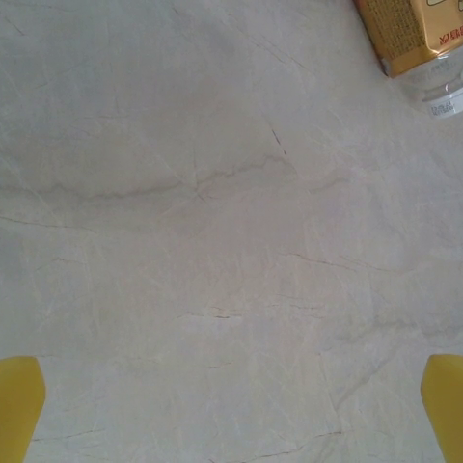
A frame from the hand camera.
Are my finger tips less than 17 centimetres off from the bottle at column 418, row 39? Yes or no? No.
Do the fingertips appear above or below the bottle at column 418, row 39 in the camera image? Below.
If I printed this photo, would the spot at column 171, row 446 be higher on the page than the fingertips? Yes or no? No.
